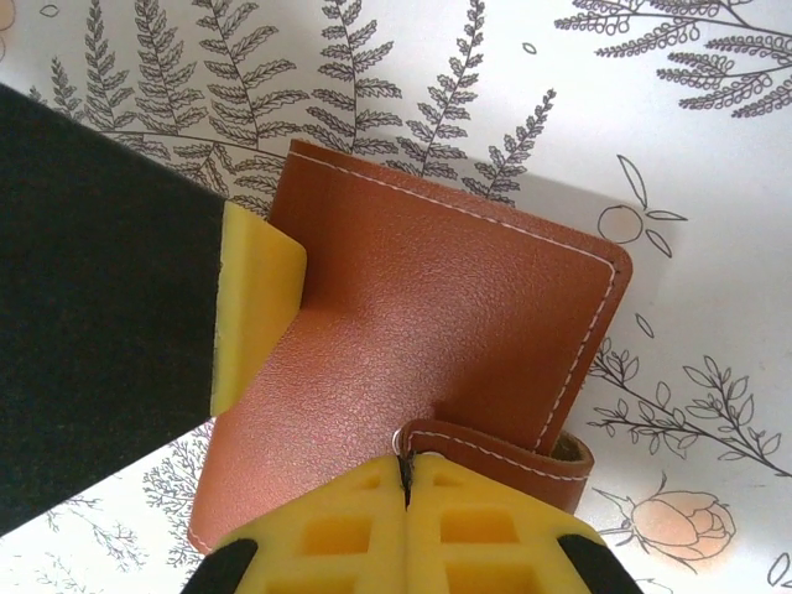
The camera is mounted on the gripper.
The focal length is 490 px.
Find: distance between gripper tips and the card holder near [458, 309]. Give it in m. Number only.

0.035

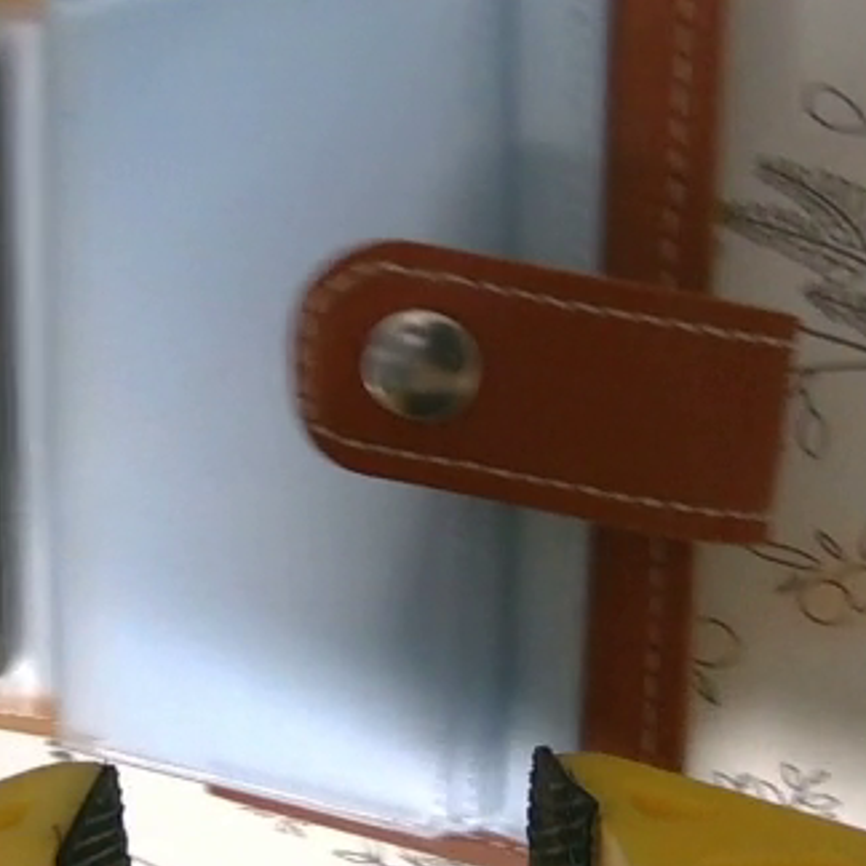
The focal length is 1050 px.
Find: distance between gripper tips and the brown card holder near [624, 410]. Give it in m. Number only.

0.046

